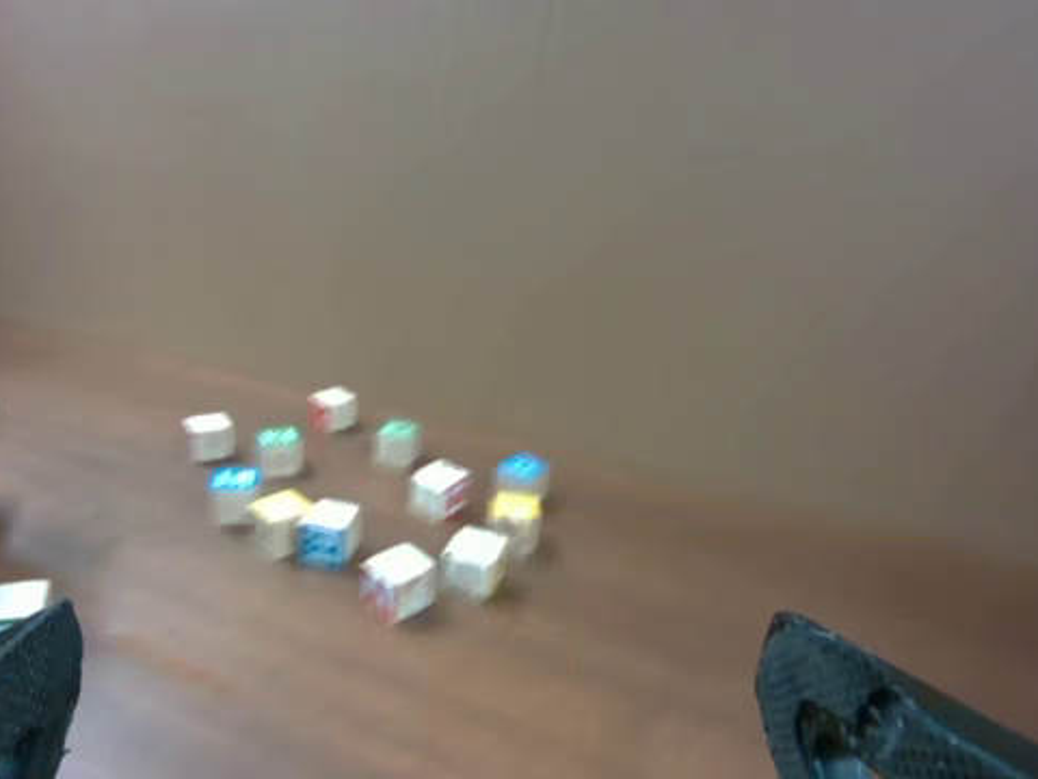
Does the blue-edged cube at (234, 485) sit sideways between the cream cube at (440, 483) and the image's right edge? No.
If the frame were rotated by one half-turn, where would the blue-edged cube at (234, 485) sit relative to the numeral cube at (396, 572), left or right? Right.
